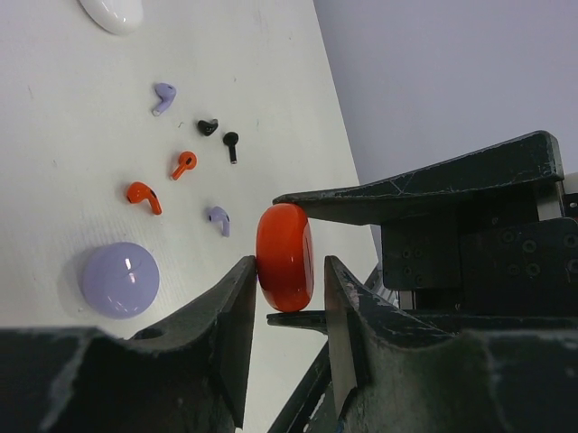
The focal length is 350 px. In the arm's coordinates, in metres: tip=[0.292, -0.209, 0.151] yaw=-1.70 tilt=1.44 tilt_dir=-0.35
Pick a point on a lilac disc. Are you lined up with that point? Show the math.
Lilac disc: pixel (121, 279)
Spot straight below the gripper: (289, 261)
Error right in the image ≈ 0.006 m (measured parallel to the ground, though from here the point appears left of the landing spot)
Error up in the image ≈ 0.012 m (measured parallel to the ground, though from here the point appears below the landing spot)
Image right, in the arm's axes = (cos(yaw), sin(yaw)) = (cos(-1.70), sin(-1.70)) = (-0.129, -0.992)
Image up, in the arm's axes = (-sin(yaw), cos(yaw)) = (0.992, -0.129)
Move = error right × image right + error up × image up = 0.006 × (-0.129, -0.992) + 0.012 × (0.992, -0.129) = (0.011, -0.007) m
New position = tip + move = (0.292, -0.209) + (0.011, -0.007) = (0.303, -0.216) m
Distance to move = √(0.011² + (-0.007)²) = 0.013 m
Lined up (within 0.02 m)? 0.013 < 0.02, so yes
